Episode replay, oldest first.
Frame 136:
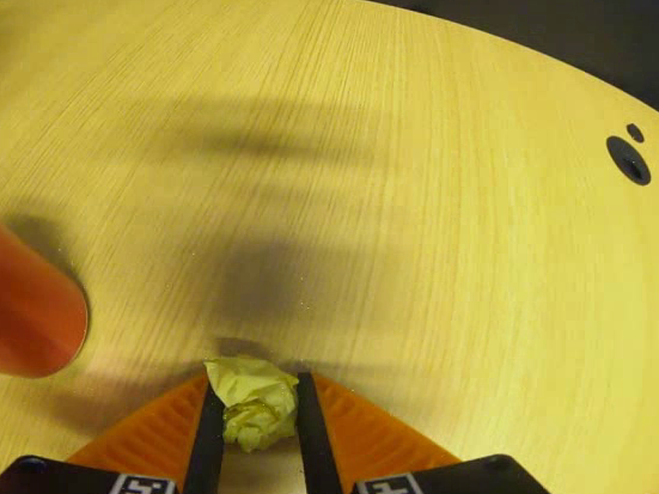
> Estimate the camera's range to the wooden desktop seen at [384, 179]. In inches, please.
8.0 inches
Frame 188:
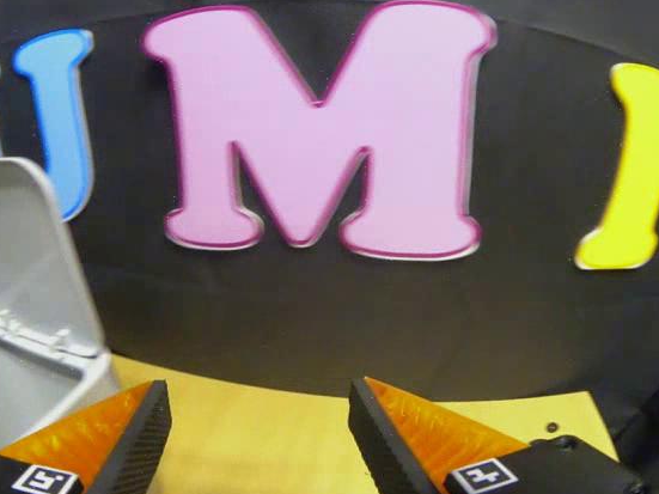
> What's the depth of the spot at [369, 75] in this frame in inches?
13.4 inches
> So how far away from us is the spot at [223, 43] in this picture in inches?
12.9 inches
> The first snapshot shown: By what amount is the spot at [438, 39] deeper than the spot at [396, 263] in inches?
4.0 inches
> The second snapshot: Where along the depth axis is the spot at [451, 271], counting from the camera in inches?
17.7 inches
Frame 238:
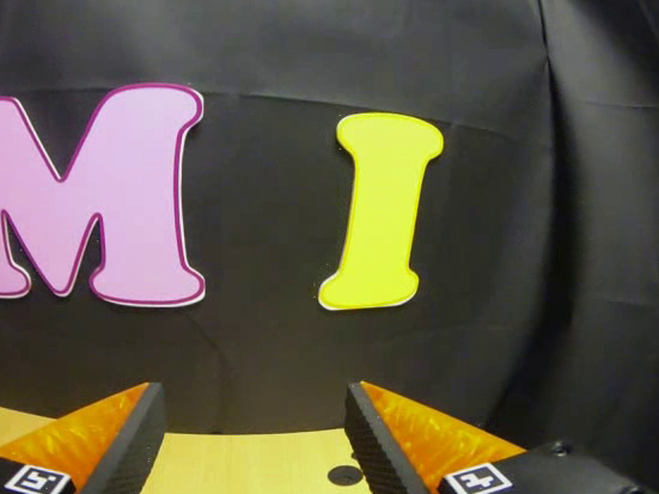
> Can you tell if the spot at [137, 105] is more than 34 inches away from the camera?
Nope
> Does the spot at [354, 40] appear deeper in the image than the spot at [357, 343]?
Nope
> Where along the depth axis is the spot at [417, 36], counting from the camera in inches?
18.9 inches
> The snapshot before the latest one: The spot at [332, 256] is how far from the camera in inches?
17.7 inches
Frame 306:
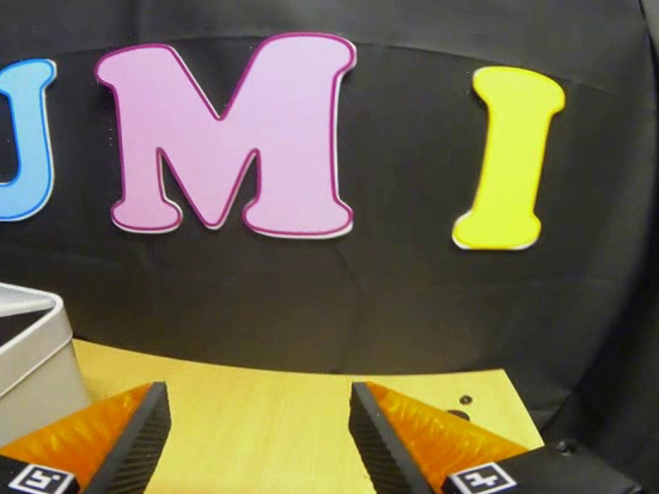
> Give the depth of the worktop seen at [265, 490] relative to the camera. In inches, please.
16.2 inches
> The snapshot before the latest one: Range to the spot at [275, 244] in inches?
19.1 inches
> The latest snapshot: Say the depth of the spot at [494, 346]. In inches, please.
26.3 inches
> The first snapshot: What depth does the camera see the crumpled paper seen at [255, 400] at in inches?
5.0 inches
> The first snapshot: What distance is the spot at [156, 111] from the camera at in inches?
8.0 inches
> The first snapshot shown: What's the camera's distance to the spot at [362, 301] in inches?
6.9 inches
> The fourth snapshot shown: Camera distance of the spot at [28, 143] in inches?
17.5 inches
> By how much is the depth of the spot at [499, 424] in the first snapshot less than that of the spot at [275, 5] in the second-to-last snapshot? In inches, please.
9.6 inches
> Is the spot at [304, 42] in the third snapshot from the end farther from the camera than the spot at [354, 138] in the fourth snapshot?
Nope
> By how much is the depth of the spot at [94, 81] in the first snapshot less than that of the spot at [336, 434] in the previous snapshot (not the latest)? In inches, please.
17.2 inches
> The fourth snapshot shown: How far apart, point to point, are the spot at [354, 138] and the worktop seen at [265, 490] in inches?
21.7 inches
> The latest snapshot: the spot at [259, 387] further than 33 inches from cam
Nope
